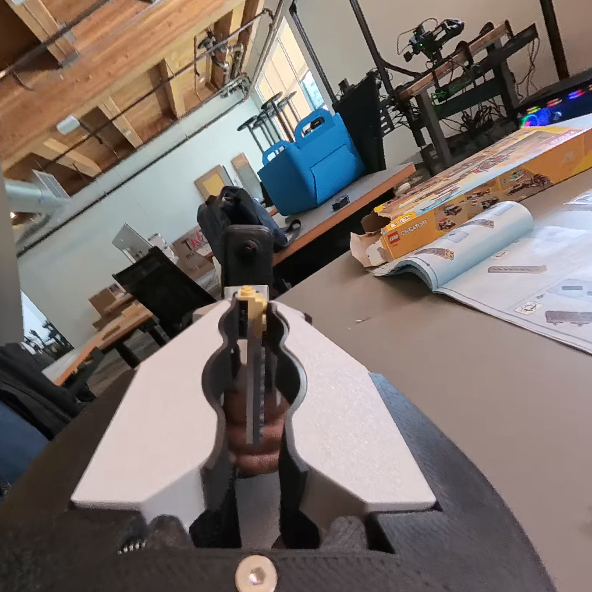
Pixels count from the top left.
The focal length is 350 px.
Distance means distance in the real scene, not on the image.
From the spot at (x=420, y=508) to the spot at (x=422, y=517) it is 0.2cm.
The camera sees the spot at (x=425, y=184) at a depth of 69.0cm.
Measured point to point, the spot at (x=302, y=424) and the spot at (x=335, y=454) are 1.0cm apart.
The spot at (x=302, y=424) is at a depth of 7.8cm.
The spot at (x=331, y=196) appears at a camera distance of 159.6cm.
